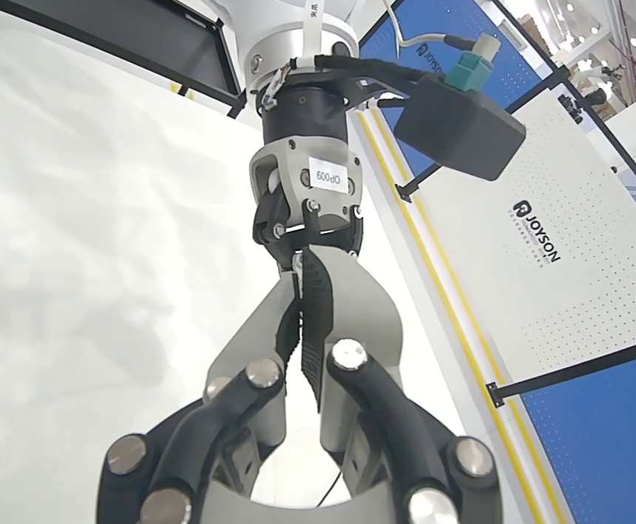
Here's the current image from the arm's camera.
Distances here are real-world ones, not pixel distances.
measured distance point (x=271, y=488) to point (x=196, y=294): 0.176 m
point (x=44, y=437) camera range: 0.213 m
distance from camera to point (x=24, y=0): 0.582 m
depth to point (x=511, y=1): 4.613 m
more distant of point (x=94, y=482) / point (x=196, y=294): Point (x=196, y=294)
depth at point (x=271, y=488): 0.295 m
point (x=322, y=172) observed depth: 0.222 m
